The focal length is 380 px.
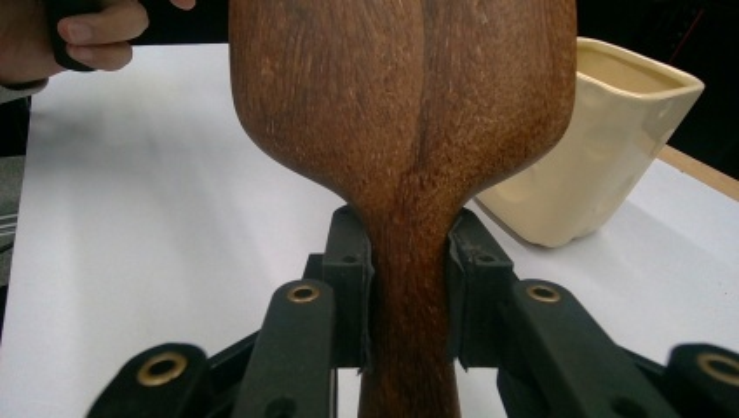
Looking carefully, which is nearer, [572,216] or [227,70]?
[572,216]

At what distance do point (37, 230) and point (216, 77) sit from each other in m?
0.227

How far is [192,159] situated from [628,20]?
1624mm

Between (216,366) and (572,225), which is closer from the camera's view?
(216,366)

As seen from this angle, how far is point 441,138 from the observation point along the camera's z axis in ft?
0.269

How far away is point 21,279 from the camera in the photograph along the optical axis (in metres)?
0.187

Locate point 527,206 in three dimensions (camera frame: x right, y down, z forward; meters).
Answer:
(0.098, -0.001, 0.234)

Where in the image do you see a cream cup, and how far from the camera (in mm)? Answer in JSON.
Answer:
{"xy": [612, 143], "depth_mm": 192}

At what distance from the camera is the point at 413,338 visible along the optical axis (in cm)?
8.1

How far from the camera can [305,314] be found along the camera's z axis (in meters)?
0.063

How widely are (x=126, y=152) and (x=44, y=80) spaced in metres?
0.065

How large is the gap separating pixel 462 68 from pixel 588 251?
224 millimetres

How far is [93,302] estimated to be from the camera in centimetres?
18.2

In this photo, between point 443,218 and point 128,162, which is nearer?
point 443,218

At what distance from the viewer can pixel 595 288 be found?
229 mm

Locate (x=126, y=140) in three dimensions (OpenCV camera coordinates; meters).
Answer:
(-0.183, -0.052, 0.284)

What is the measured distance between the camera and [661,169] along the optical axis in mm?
355

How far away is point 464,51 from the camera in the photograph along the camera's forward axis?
0.080 m
